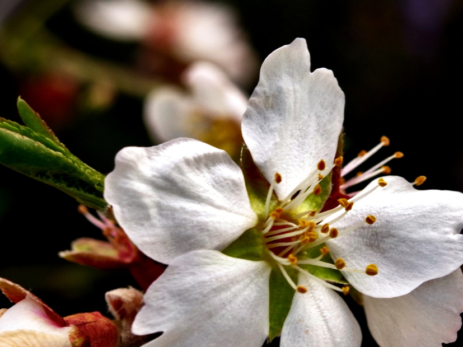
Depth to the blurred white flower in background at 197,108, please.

Estimated at 14.7 cm.

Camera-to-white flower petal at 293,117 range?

Around 9.4 cm.

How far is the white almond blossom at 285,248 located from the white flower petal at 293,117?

About 1.3 cm.

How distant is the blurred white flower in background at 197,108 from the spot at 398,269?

approx 6.3 cm

